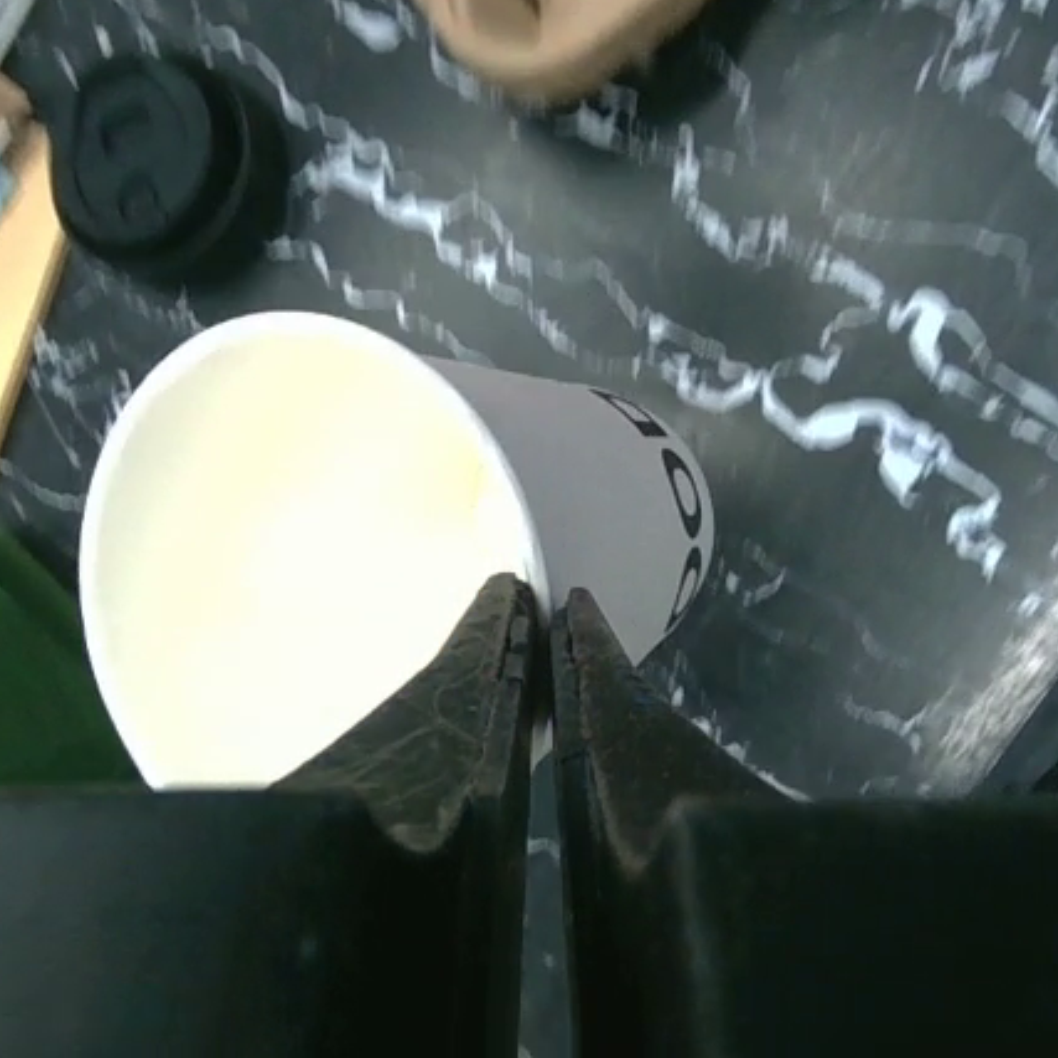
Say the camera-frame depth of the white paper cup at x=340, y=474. The camera is 18.5 cm from the white paper cup at x=340, y=474.
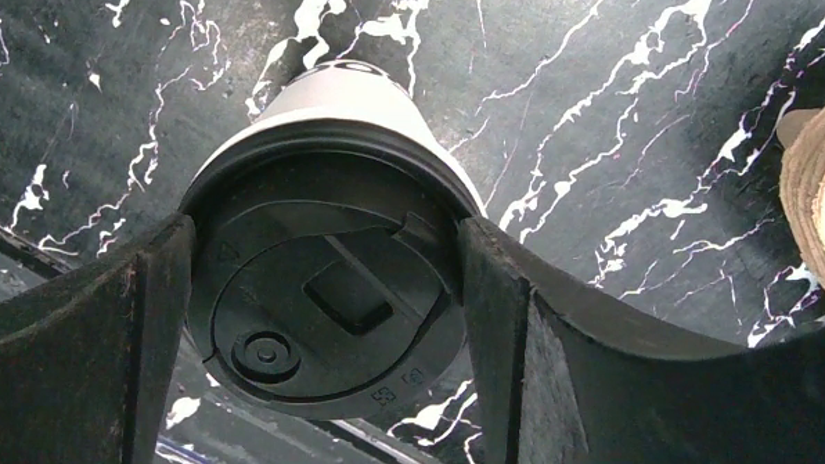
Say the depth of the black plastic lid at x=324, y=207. The camera is 13.5 cm from the black plastic lid at x=324, y=207.
